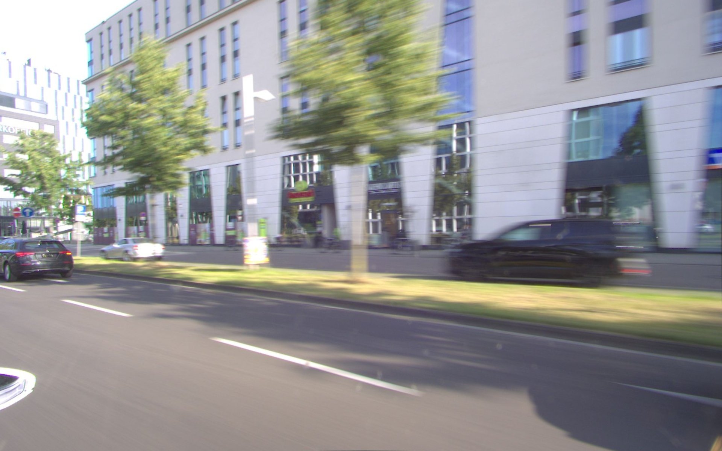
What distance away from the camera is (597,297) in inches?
284

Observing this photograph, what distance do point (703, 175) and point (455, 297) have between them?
15464 mm

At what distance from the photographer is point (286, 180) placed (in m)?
28.9

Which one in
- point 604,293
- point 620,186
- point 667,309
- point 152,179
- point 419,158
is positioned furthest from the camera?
point 419,158

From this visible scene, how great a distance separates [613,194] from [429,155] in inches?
380

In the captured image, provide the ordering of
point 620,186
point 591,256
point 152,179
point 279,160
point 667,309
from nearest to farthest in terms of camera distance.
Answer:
point 667,309, point 591,256, point 152,179, point 620,186, point 279,160

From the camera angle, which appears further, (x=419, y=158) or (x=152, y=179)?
(x=419, y=158)

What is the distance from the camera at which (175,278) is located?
468 inches

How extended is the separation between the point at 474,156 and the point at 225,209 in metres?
22.2

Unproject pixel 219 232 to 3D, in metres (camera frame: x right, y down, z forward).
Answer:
(-12.69, -0.03, 33.10)

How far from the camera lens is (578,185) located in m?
18.4

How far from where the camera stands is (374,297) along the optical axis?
803 centimetres

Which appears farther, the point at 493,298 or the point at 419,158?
the point at 419,158

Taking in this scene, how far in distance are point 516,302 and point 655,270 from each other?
8431mm

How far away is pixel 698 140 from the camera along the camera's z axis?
15871 millimetres

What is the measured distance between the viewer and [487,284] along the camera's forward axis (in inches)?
367

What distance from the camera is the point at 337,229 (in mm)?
25354

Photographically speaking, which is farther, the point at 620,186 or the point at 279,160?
the point at 279,160

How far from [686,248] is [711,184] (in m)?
2.88

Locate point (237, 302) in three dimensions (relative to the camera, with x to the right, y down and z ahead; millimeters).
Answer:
(-2830, 1537, 8419)

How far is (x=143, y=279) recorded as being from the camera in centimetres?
1276

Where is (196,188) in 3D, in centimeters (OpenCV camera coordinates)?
(-1573, -403, 3510)

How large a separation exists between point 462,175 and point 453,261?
492 inches
